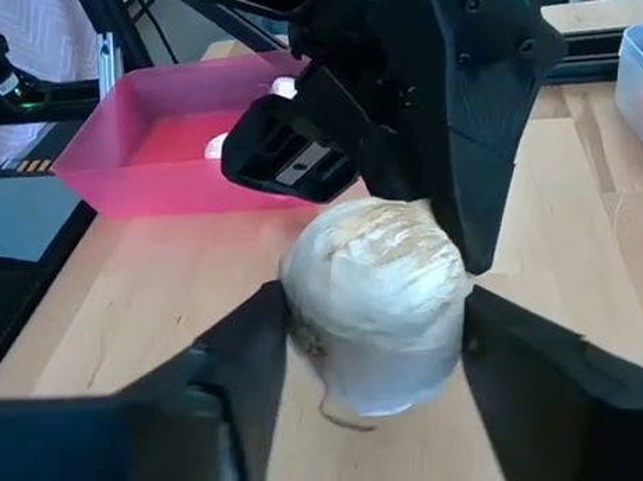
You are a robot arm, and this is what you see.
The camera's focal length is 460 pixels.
tool tip to the garlic bulb near (373, 276) (cm) = 1.3
